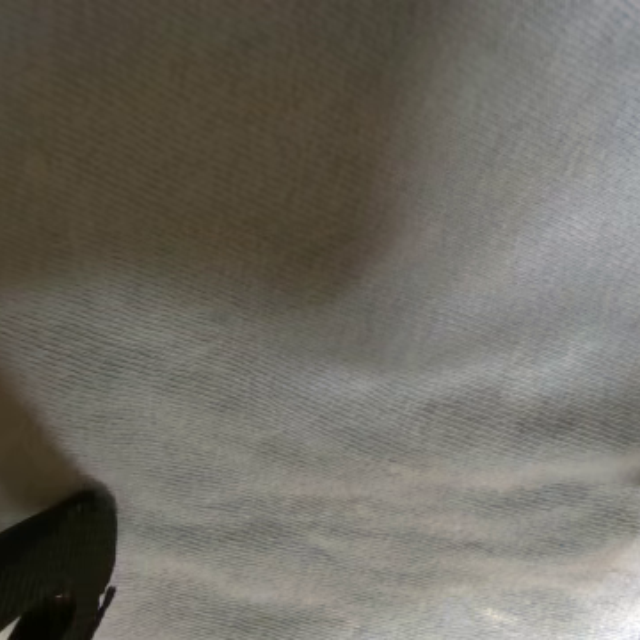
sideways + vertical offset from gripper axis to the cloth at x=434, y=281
Right: 0.3 inches, up: 1.6 inches.
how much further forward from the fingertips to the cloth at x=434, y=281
Approx. 0.2 inches.
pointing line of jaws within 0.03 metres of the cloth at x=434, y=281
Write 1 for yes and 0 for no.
0
